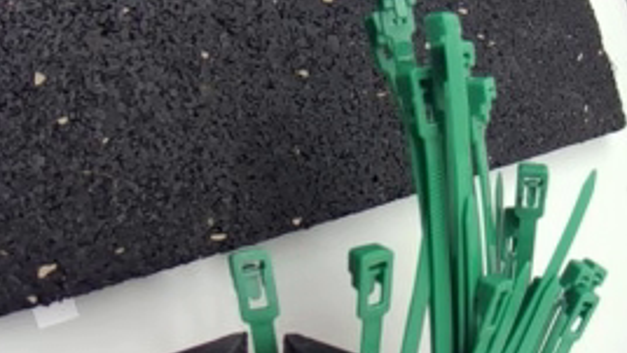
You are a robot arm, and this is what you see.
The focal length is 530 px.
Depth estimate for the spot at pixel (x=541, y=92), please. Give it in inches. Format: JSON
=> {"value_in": 9.8}
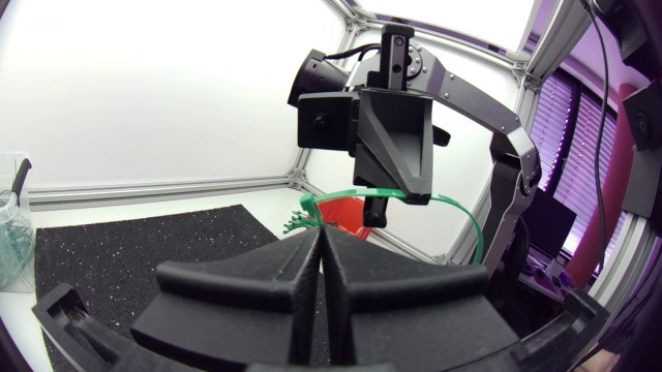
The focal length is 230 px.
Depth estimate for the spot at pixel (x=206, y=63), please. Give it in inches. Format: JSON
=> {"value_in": 20.4}
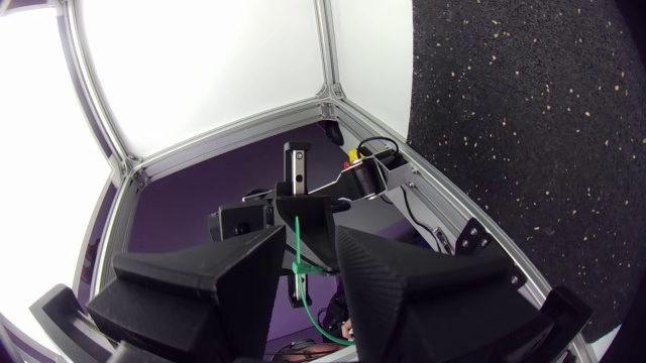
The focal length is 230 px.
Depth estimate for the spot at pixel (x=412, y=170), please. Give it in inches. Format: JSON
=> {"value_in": 17.5}
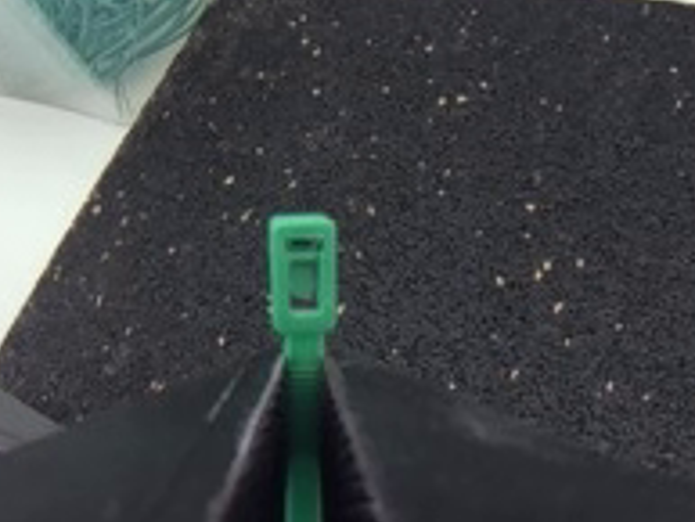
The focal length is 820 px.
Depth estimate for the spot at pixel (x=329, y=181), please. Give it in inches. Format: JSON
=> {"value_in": 17.8}
